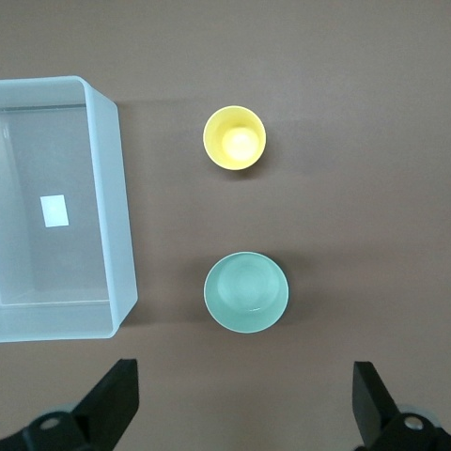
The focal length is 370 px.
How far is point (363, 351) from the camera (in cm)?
57.7
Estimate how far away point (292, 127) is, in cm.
52.5
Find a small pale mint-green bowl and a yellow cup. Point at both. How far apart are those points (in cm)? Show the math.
Small pale mint-green bowl: pixel (245, 291), depth ≈ 56.2 cm
Yellow cup: pixel (235, 132), depth ≈ 52.4 cm
Offset across the image ≈ 23.7 cm
Depth offset = 56.2 - 52.4 = 3.8 cm
Total distance = √(offset across the image² + depth offset²) = √(23.7² + 3.8²) = 24.0 cm
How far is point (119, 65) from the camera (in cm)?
51.2
